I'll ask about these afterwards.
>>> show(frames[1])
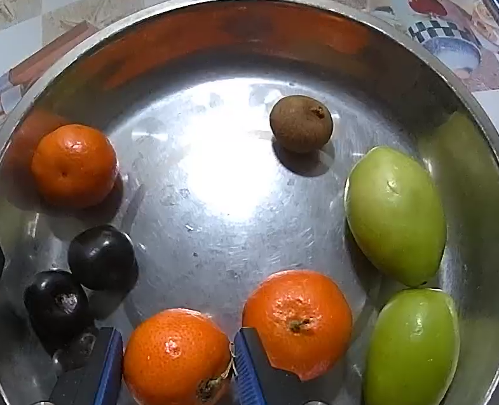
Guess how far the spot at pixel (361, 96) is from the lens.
17.6 centimeters
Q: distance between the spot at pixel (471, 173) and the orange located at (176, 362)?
14.1 centimeters
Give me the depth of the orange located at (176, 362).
10.0 centimeters
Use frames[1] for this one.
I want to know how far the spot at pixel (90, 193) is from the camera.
14.8 centimeters
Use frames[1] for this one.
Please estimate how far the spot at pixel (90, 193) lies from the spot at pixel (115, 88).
5.5 centimeters
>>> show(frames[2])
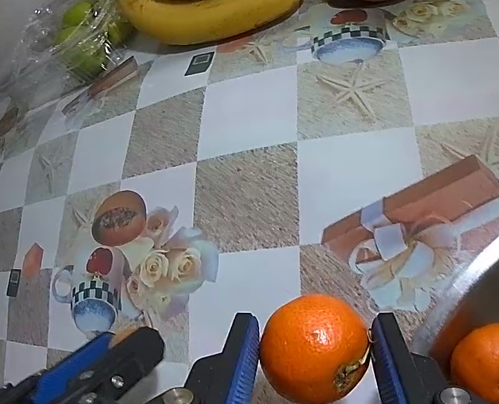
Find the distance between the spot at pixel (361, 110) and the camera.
21.5 centimeters
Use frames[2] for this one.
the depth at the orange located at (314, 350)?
10.4 centimeters
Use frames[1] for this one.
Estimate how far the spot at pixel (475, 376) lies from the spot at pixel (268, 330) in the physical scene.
8.9 centimeters
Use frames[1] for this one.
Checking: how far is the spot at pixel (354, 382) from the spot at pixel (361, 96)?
12.6 centimeters
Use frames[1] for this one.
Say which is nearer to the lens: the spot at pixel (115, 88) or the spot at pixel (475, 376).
The spot at pixel (475, 376)
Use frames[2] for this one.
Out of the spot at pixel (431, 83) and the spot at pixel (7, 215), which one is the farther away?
The spot at pixel (7, 215)
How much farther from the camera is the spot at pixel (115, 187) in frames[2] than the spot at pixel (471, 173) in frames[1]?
12.7 centimeters
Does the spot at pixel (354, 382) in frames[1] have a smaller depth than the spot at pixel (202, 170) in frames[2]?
Yes
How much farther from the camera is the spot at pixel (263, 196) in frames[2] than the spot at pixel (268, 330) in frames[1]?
9.8 centimeters
